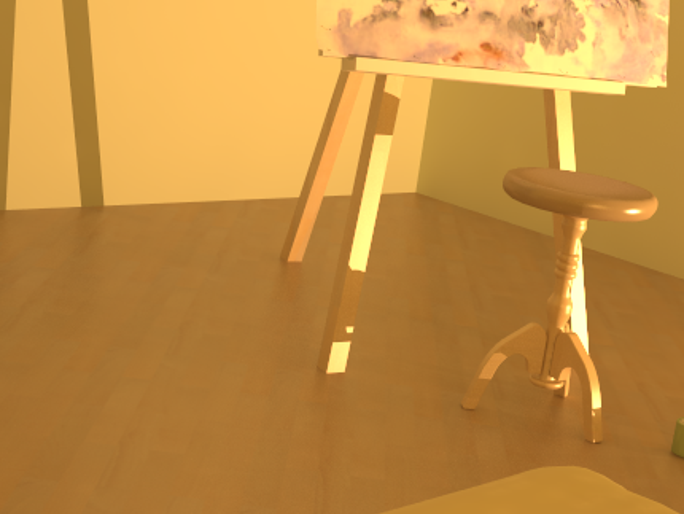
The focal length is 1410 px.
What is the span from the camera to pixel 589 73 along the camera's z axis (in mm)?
3565

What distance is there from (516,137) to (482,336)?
1.72 m

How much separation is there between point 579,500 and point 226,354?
1828mm

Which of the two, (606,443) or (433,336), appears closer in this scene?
(606,443)

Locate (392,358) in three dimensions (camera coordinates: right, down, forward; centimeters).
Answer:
(13, 25, 352)

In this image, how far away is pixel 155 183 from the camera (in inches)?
192

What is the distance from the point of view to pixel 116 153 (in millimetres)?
4735

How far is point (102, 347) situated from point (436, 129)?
2652 mm

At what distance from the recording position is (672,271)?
4.91 meters

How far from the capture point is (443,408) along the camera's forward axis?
321 centimetres

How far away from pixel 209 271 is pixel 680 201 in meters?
1.75

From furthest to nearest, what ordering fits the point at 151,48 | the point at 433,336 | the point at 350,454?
the point at 151,48 → the point at 433,336 → the point at 350,454

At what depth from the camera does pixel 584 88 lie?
3549 mm

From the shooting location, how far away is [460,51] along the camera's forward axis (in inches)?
133

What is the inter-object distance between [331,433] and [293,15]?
2.48 m

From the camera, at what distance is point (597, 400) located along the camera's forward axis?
311 cm

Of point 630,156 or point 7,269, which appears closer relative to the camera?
point 7,269

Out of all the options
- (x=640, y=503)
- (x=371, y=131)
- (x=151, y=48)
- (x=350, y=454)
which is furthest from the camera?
(x=151, y=48)

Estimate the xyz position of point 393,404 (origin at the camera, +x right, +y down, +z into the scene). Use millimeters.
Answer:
(118, 334, 3183)

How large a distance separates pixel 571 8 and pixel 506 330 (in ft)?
3.04

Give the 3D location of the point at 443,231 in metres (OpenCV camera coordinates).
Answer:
(0.37, -0.09, 5.11)

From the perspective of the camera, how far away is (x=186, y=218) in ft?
15.5

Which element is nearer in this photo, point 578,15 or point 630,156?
point 578,15
